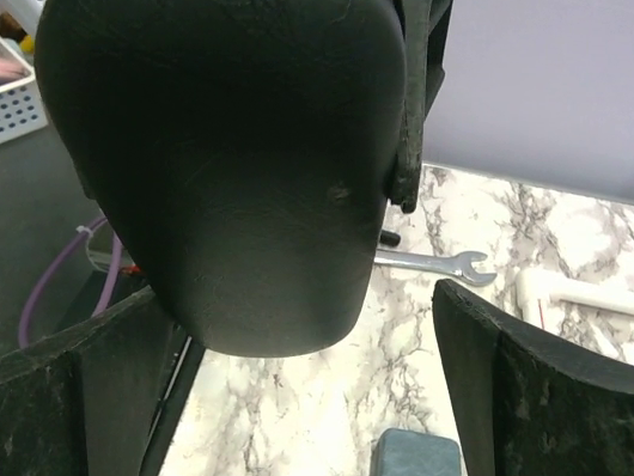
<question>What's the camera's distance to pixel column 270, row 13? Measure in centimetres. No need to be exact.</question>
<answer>About 6 cm</answer>
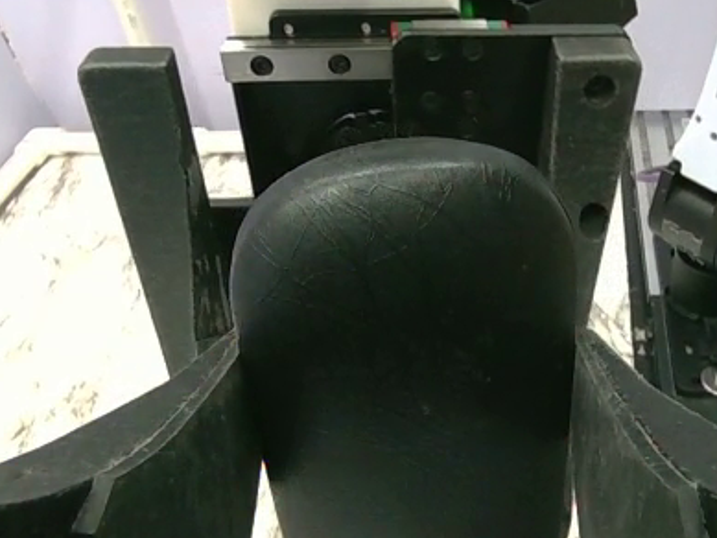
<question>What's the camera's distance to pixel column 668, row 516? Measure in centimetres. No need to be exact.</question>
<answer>About 7 cm</answer>
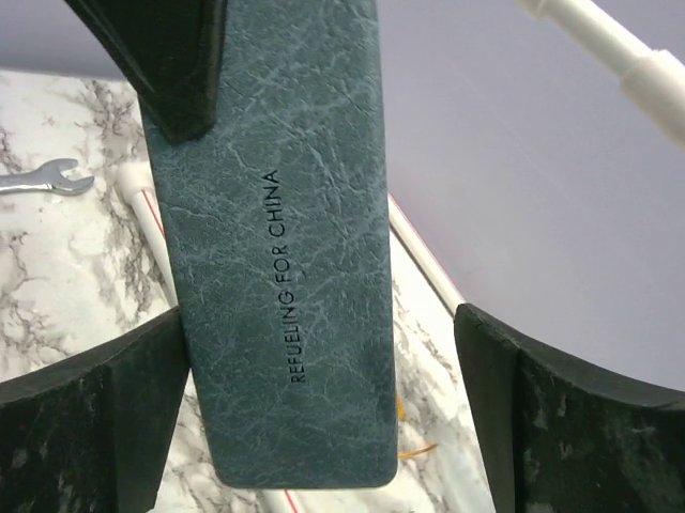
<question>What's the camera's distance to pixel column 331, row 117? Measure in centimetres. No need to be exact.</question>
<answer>About 11 cm</answer>
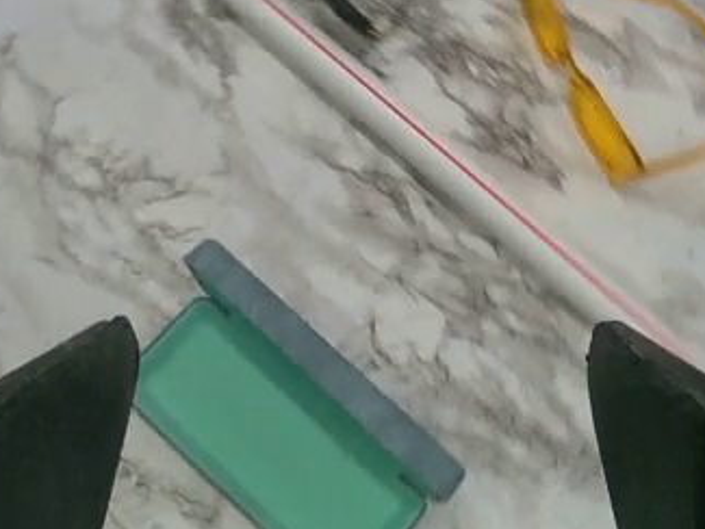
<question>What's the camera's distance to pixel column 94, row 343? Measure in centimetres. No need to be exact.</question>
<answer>About 14 cm</answer>
